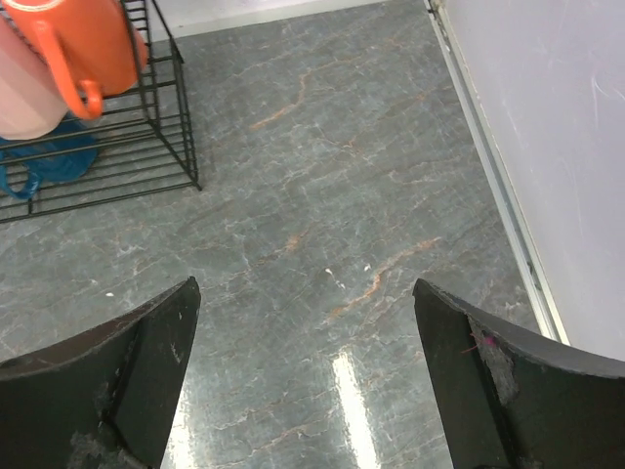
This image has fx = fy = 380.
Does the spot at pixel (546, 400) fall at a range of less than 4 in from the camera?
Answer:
Yes.
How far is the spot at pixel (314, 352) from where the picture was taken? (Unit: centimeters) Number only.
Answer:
45
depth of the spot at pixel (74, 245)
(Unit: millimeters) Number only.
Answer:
474
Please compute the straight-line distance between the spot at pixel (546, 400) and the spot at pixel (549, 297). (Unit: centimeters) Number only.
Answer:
47
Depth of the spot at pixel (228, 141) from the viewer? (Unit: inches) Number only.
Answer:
20
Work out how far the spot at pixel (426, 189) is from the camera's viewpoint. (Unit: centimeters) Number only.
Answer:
50
